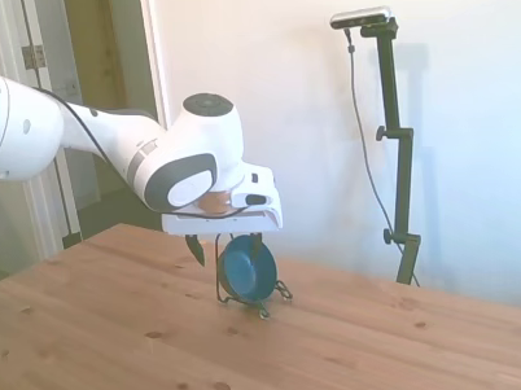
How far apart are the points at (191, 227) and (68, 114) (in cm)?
29.5
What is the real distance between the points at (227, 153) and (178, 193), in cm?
9.2
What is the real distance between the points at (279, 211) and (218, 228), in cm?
10.7
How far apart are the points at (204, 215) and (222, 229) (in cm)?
4.2
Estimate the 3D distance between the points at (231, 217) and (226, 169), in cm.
12.1
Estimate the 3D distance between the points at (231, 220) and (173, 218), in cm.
9.4
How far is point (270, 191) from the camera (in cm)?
76.8
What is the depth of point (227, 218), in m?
0.819
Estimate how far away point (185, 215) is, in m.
0.825
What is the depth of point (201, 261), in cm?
90.5
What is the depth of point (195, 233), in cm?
85.9
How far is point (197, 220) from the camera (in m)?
0.827
